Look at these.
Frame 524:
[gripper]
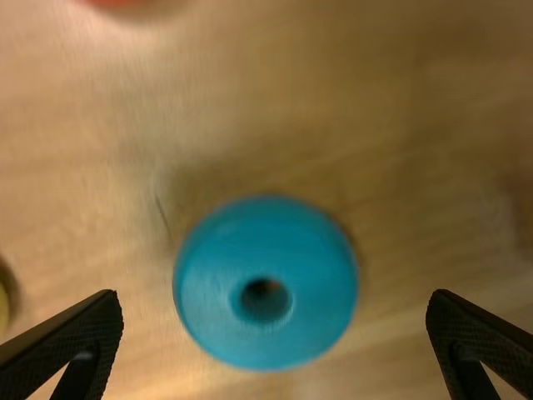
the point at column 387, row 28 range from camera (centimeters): 10.0
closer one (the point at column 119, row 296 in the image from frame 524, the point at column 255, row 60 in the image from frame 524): point at column 255, row 60 in the image from frame 524
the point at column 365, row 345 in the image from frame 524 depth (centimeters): 13.3
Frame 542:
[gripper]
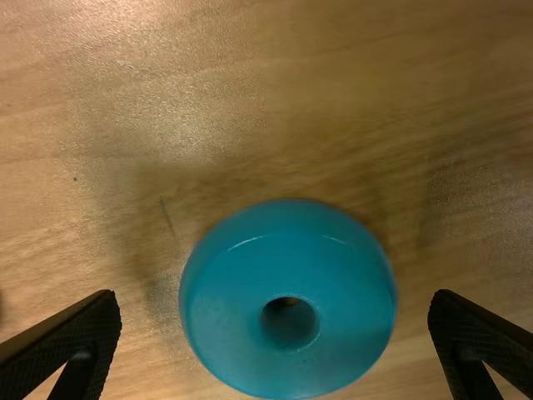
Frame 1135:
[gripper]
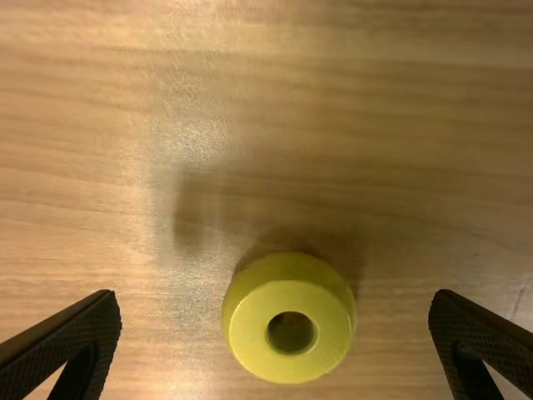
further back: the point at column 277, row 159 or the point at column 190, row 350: point at column 190, row 350
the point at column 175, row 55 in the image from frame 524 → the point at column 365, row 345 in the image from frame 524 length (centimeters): 13.0
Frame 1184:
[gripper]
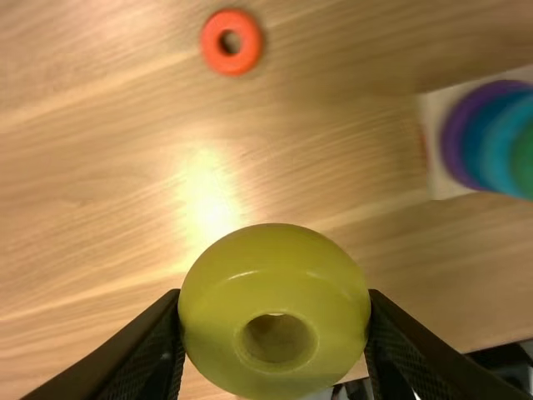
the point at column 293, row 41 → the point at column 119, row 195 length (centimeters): 18.6
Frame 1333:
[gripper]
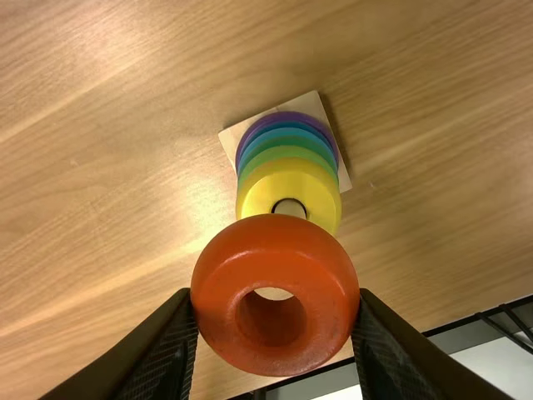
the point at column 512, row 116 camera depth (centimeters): 26.2
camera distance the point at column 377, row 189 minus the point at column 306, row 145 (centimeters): 10.6
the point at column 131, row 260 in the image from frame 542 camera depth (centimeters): 10.4
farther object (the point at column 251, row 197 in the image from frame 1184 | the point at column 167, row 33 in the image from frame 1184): point at column 251, row 197 in the image from frame 1184
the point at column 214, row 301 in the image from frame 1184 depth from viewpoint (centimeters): 7.1
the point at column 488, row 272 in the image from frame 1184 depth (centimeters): 29.9
